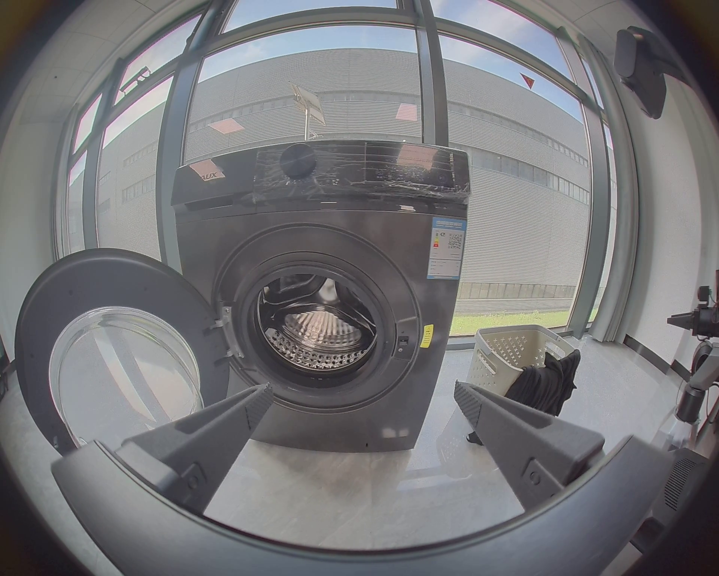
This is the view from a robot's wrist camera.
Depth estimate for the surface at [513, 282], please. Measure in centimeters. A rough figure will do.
109 centimetres

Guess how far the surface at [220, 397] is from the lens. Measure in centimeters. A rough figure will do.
35 centimetres

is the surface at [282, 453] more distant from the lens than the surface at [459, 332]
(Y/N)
N

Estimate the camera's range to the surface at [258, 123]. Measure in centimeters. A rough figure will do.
79 centimetres

